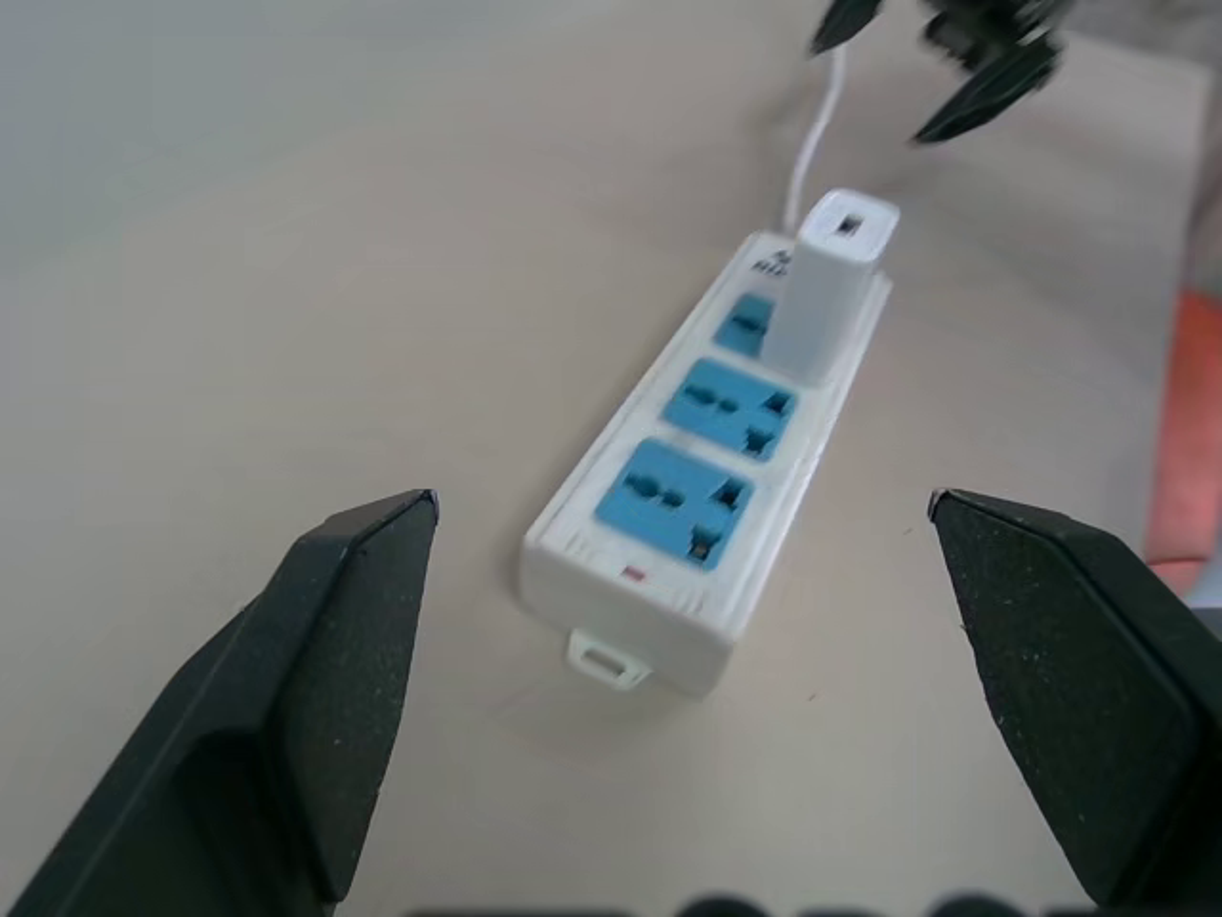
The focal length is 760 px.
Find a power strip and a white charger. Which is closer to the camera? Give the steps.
Power strip: at (652, 553), depth ~ 19.3 cm
White charger: at (846, 234), depth ~ 21.4 cm
Comparison: 19.3 < 21.4
Closer: power strip
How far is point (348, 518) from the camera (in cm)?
8.6
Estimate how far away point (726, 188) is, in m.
0.355
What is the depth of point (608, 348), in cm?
28.0
